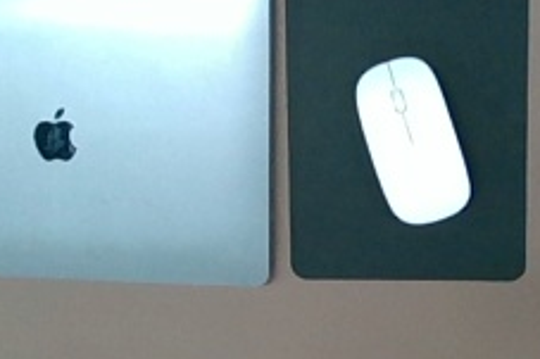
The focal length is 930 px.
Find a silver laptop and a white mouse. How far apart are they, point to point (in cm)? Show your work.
Silver laptop: pixel (51, 124), depth ≈ 63.7 cm
White mouse: pixel (398, 101), depth ≈ 60.8 cm
Offset across the image ≈ 24.0 cm
Depth offset = 63.7 - 60.8 = 2.9 cm
Total distance = √(offset across the image² + depth offset²) = √(24.0² + 2.9²) = 24.2 cm
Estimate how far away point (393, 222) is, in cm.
64.3
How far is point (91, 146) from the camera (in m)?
0.637
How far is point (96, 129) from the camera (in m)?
0.635
